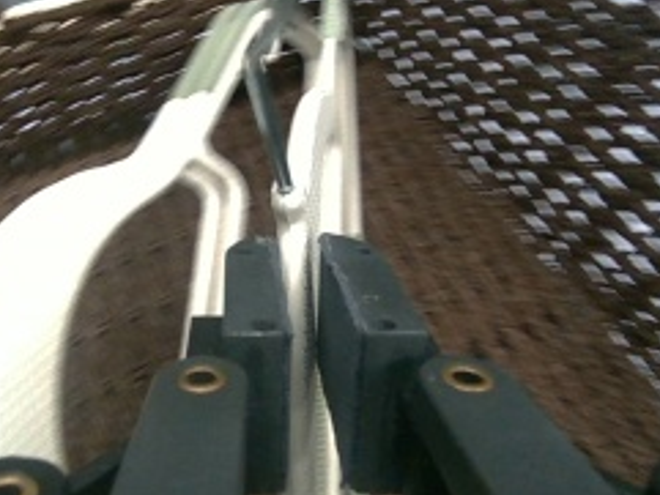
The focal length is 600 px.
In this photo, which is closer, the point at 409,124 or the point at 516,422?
the point at 516,422

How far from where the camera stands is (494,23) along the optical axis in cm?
25.1

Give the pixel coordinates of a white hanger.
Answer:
(330, 162)

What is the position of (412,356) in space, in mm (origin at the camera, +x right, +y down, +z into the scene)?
(10, 14, 80)

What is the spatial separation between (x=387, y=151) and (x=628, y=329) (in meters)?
0.12

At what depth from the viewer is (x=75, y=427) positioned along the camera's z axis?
206 mm

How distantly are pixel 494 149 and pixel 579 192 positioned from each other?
0.04 metres

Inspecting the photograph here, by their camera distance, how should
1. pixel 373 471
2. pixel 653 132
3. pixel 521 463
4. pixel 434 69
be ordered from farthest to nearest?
pixel 434 69
pixel 653 132
pixel 373 471
pixel 521 463

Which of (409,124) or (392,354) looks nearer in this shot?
(392,354)

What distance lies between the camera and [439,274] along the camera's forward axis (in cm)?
25.6

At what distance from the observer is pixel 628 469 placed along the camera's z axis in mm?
222

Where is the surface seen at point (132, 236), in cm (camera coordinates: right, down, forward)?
(-8.6, -0.5, 24.9)

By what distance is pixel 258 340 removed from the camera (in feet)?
0.26

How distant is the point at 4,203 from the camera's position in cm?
25.0

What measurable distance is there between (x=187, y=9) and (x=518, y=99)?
15.4 centimetres

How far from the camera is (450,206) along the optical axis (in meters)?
0.28

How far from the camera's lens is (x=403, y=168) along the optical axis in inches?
11.20

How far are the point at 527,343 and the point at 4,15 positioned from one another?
0.25 meters
